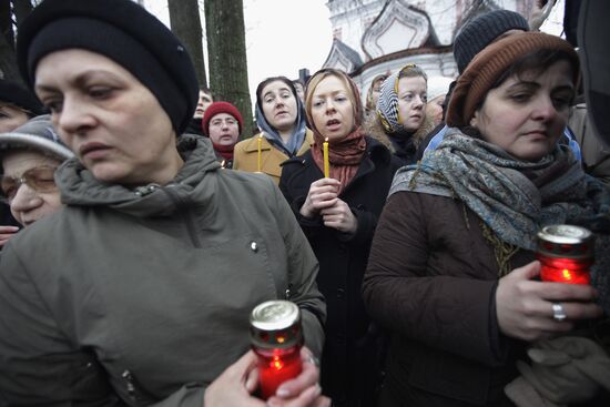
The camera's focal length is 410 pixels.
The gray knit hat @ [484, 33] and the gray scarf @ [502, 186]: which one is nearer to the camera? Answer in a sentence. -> Of the gray scarf @ [502, 186] and the gray knit hat @ [484, 33], the one nearer the lens is the gray scarf.
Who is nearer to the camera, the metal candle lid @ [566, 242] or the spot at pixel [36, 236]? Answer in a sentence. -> Of the metal candle lid @ [566, 242] and the spot at pixel [36, 236], the lower depth value goes to the metal candle lid @ [566, 242].
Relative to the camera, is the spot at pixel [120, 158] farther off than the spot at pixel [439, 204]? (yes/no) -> no
